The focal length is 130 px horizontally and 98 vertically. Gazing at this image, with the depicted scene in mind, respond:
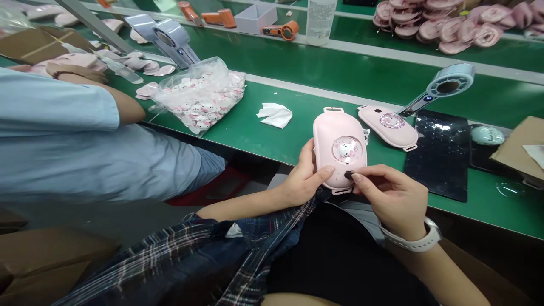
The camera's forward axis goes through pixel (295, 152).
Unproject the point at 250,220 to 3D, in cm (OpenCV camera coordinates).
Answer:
(-6.7, 13.4, 19.6)

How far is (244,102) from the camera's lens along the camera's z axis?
41.0 centimetres

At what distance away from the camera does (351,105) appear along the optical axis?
395 mm

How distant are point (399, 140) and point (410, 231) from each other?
0.841 ft

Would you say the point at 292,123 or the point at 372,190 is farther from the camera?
the point at 292,123

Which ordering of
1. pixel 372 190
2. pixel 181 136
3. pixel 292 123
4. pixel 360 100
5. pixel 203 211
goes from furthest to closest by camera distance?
pixel 181 136
pixel 360 100
pixel 292 123
pixel 203 211
pixel 372 190

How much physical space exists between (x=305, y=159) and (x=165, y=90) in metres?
0.51

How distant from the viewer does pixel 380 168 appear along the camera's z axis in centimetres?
18.4

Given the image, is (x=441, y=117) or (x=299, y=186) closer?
(x=299, y=186)

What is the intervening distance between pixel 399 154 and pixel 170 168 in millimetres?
646

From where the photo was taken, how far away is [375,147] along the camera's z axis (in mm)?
336

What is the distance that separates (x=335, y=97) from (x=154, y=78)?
2.046 feet

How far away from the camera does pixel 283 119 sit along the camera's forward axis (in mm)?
362

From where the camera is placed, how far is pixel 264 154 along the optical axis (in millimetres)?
333

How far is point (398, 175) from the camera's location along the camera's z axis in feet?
0.56

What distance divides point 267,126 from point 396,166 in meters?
0.35

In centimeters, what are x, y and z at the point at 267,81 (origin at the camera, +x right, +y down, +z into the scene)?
(-9.6, -31.4, 45.0)

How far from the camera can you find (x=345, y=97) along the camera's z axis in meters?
0.41

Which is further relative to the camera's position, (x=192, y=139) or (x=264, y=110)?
(x=192, y=139)

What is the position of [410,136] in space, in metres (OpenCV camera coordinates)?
(0.287, -0.049, 0.328)

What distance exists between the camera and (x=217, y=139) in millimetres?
356

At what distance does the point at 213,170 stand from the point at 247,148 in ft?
0.86

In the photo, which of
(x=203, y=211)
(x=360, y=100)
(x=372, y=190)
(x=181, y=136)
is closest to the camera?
(x=372, y=190)
